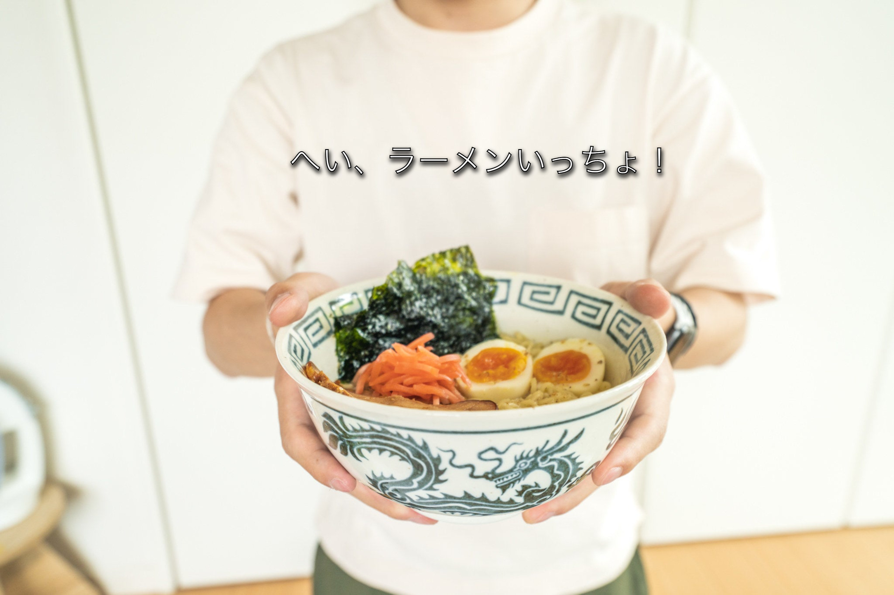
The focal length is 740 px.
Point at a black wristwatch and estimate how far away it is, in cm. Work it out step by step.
Location: (681, 328)
Edge pixels: (675, 361), (682, 296)
Apparent size = √((682 - 675)² + (361 - 296)²) = 65 px
Actual size ≈ 4.2 cm
Depth = focal length · actual size / apparent size = 740 · 4.2 / 65 = 47.8 cm
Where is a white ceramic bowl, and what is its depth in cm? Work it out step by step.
Location: (483, 440)
Edge pixels: (319, 432), (654, 370)
Apparent size = √((654 - 319)² + (432 - 370)²) = 341 px
Actual size ≈ 15.4 cm
Depth = focal length · actual size / apparent size = 740 · 15.4 / 341 = 33.4 cm
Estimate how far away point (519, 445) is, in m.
0.315
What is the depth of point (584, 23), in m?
0.538
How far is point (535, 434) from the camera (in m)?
0.313
